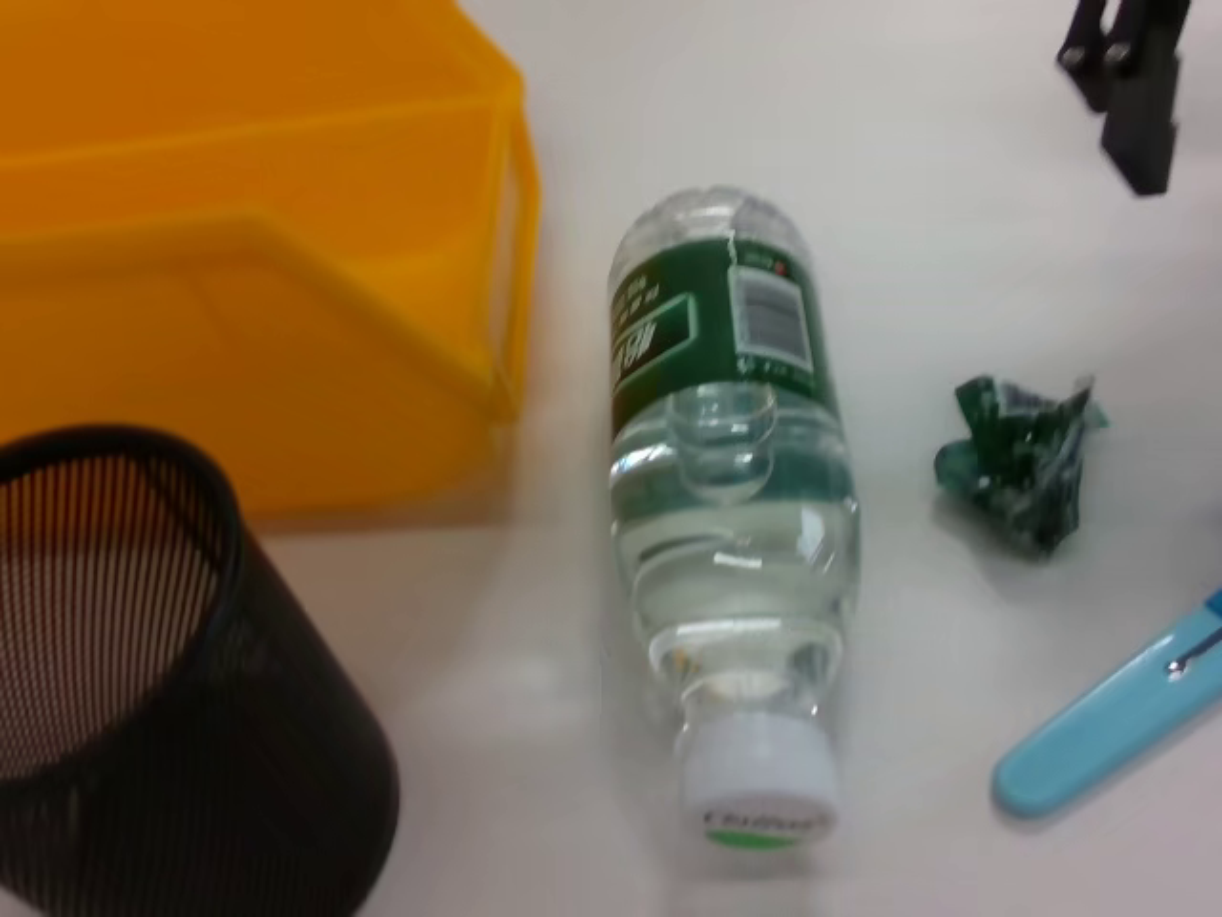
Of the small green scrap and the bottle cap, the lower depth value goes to the bottle cap.
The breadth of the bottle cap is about 3.1 centimetres.
